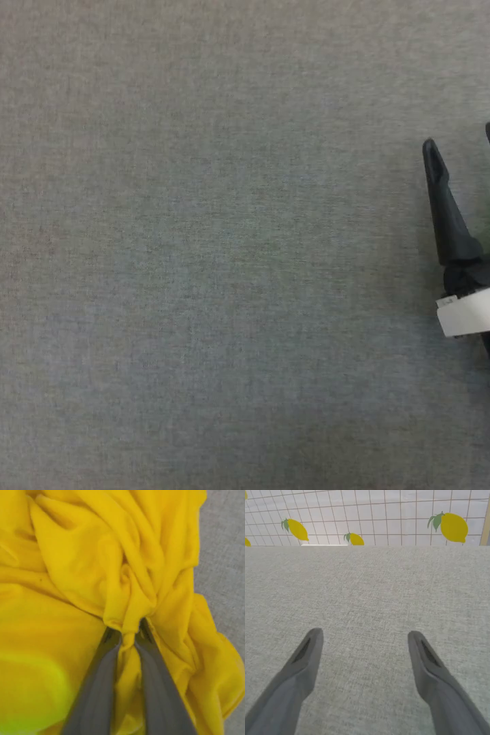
true distance pixel [451, 515] to pixel [383, 724]: 68cm
distance pixel [340, 691] to pixel [430, 503]: 67cm
depth gap pixel [480, 594] vs pixel [340, 691]: 5cm
camera range gap pixel [364, 508] over pixel [358, 595]: 53cm
